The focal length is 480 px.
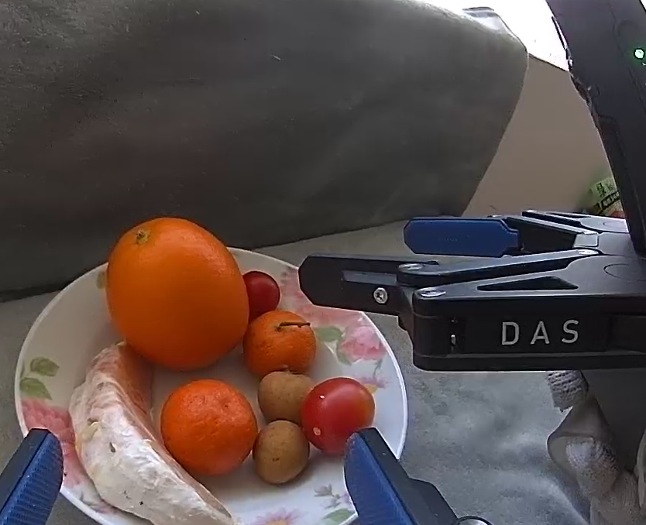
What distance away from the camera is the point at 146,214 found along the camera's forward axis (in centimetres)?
26.3

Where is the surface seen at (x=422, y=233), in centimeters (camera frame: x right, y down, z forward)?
(5.1, -1.5, 24.1)

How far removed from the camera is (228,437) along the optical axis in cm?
17.4

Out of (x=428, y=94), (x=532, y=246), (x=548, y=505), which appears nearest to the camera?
(x=532, y=246)

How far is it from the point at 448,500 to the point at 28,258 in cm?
25.9

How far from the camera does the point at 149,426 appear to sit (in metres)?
0.175

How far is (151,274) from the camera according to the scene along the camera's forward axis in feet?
0.614

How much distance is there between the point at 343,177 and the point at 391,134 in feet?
0.164

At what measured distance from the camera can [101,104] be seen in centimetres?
20.4

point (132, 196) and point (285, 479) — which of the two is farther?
point (132, 196)

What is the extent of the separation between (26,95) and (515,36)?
1.295 feet

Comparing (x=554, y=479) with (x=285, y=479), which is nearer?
(x=285, y=479)

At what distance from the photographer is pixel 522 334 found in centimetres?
11.0

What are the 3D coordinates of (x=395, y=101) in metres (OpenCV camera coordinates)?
(0.056, -0.115, 0.327)

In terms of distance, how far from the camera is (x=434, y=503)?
0.285 feet

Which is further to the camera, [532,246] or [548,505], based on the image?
[548,505]

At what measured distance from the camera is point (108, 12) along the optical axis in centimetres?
18.0

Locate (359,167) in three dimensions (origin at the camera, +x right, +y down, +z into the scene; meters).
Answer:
(0.028, -0.070, 0.349)

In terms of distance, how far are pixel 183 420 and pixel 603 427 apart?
0.162m

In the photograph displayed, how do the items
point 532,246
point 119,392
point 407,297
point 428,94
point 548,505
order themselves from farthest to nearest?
point 428,94, point 548,505, point 532,246, point 119,392, point 407,297

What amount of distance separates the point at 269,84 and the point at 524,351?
21.0 cm

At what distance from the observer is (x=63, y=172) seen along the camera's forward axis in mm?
208

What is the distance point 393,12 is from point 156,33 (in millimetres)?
162
